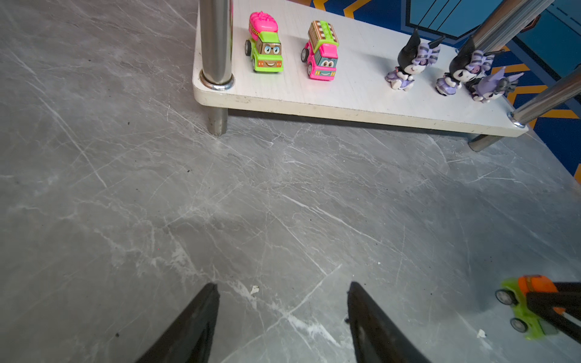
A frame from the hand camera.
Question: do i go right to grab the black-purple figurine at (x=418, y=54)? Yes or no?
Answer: yes

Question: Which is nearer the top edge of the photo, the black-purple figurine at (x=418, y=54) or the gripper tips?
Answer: The black-purple figurine at (x=418, y=54) is nearer the top of the photo than the gripper tips.

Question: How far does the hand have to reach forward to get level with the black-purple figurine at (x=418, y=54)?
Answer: Around 202mm forward.

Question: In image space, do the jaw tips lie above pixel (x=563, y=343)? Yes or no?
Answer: Yes.

